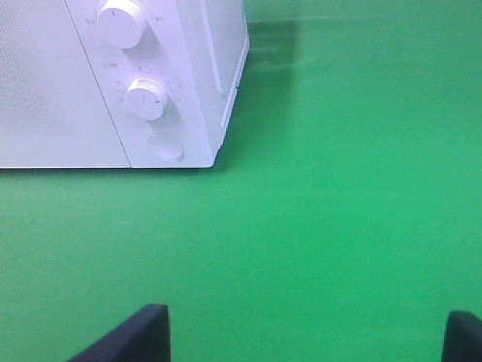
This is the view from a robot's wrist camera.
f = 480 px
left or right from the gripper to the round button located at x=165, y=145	left
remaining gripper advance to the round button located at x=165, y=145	16.2 in
